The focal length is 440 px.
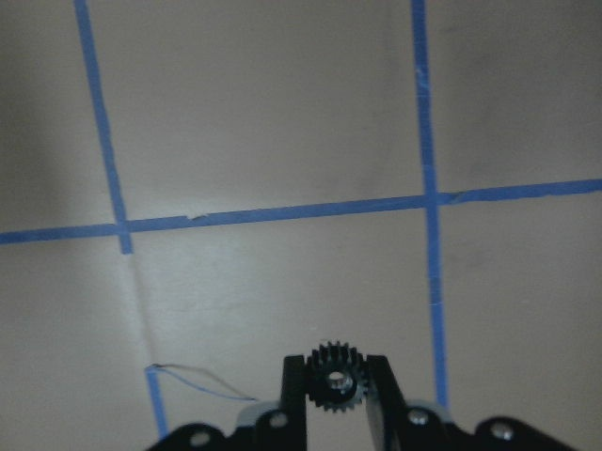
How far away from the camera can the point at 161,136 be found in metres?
0.336

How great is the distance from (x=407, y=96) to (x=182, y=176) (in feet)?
0.592

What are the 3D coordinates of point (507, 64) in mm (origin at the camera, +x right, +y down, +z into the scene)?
(146, -115, 311)

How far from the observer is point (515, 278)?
34.3cm

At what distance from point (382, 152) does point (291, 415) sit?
246mm

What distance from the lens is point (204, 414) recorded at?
386mm

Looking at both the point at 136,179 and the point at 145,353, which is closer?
the point at 136,179

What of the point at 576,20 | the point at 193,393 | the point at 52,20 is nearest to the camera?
the point at 576,20

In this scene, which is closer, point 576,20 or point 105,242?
point 576,20

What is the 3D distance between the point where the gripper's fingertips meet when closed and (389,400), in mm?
39

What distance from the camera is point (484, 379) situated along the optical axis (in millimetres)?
362

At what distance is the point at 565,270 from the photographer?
339 millimetres

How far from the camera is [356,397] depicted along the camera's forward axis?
0.152 m

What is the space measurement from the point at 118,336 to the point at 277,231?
6.56 inches

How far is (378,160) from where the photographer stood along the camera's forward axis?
330 mm

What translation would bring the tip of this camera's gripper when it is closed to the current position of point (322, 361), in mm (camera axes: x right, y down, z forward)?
(-5, -10, -6)

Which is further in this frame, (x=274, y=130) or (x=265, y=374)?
(x=265, y=374)

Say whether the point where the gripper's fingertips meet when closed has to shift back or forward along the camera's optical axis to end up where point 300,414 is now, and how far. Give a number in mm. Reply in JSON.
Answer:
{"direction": "back", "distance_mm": 43}

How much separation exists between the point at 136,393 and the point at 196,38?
301 mm

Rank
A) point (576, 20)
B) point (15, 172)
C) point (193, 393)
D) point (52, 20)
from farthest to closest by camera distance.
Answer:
point (193, 393) → point (15, 172) → point (52, 20) → point (576, 20)

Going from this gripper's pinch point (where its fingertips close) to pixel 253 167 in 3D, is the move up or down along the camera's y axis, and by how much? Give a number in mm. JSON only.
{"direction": "up", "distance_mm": 102}

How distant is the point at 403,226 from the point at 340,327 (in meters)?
0.098

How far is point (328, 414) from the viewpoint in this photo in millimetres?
379

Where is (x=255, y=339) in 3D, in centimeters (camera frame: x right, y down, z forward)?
(-4.0, 9.6, 36.8)

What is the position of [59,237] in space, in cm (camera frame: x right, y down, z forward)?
(-20.0, 1.0, 35.8)

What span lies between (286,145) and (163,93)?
10.0 cm

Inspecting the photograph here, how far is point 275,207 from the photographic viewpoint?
0.343m
